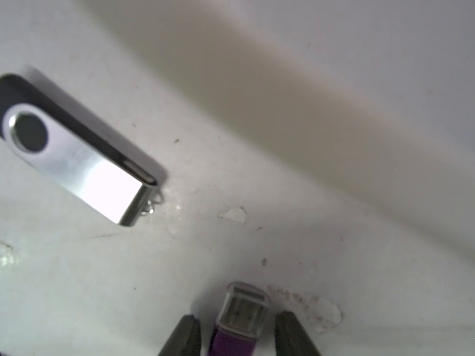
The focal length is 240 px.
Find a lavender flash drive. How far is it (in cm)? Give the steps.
Position in the image: (244, 311)
Endpoints: (211, 337), (252, 352)
Size in pixels = √((252 - 211)² + (352 - 337)²) = 44 px
True size ≈ 1.7 cm
Depth = focal length · true size / size in pixels = 240 · 1.7 / 44 = 9.3 cm
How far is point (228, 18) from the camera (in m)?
0.070
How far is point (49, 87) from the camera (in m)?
0.079
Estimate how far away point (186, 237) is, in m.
0.091
